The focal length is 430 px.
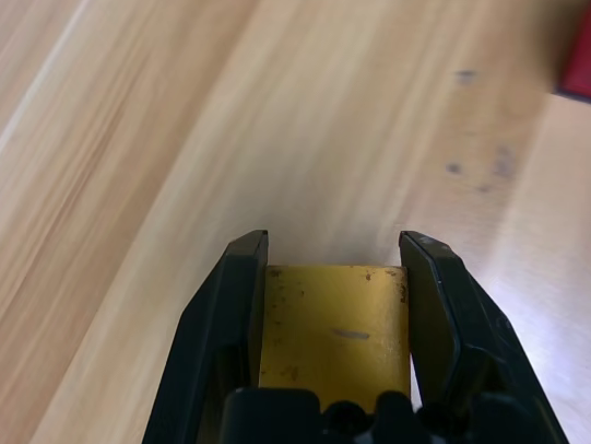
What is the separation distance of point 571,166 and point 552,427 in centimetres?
13.4

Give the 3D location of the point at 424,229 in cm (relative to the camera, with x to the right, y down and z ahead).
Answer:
(5.0, 0.3, 16.8)

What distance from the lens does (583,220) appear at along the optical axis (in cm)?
15.9

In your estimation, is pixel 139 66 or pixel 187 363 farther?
pixel 139 66

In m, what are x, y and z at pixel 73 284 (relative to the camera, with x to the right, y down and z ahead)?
(-0.095, 0.027, 0.186)

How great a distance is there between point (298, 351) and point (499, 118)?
0.13 metres

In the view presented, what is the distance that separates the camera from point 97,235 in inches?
7.48

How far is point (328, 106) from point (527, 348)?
12.3cm

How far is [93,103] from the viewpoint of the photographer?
0.678ft

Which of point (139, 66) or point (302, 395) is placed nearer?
point (302, 395)

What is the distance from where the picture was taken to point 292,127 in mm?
187

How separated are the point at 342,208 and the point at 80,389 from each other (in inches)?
5.10

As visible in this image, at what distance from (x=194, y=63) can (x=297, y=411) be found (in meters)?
0.18

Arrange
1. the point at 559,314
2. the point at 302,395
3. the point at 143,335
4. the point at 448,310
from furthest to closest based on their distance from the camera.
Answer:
the point at 143,335 > the point at 559,314 > the point at 448,310 > the point at 302,395

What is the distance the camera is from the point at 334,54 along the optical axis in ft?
0.63

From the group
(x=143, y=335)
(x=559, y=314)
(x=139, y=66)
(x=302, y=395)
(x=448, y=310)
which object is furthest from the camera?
(x=139, y=66)

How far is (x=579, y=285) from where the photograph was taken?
153 millimetres

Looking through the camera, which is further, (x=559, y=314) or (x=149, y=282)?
(x=149, y=282)

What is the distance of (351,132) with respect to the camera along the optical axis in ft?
0.60

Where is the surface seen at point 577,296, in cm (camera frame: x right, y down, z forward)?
(10.2, 2.7, 15.3)

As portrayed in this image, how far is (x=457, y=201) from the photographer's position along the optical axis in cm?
16.8

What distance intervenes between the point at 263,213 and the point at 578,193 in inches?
4.84

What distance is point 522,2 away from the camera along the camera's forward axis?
0.18m
